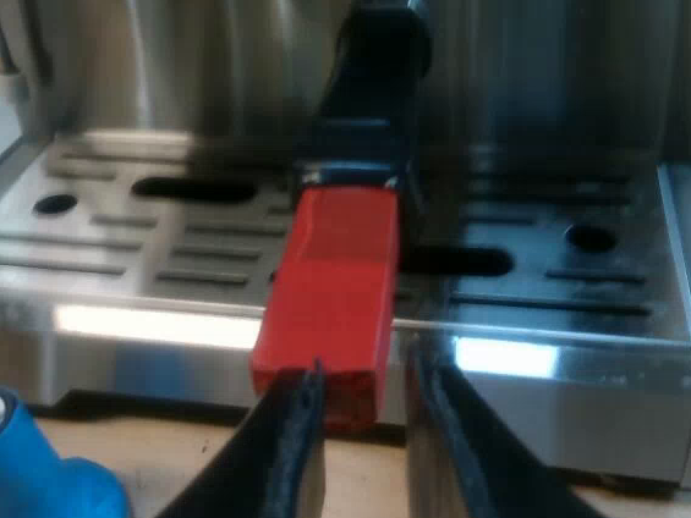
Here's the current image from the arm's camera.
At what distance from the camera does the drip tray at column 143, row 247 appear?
11.8 in
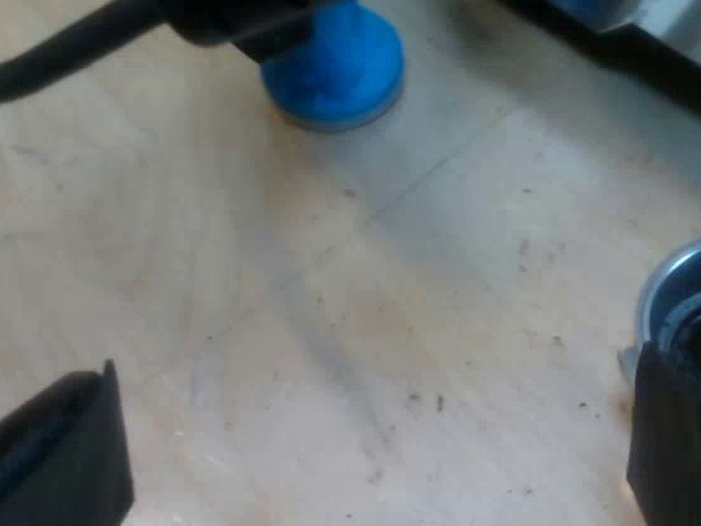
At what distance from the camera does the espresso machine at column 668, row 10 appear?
8.8 in
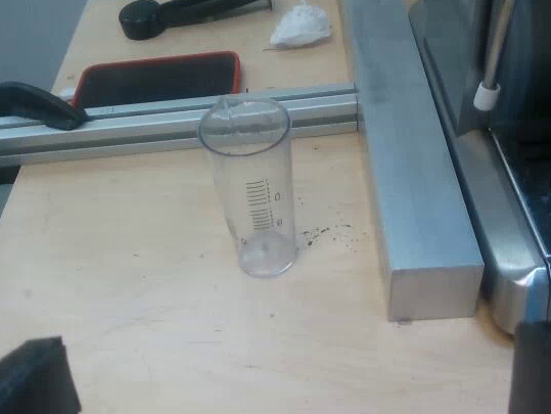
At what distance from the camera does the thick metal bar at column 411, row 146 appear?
16.2 in
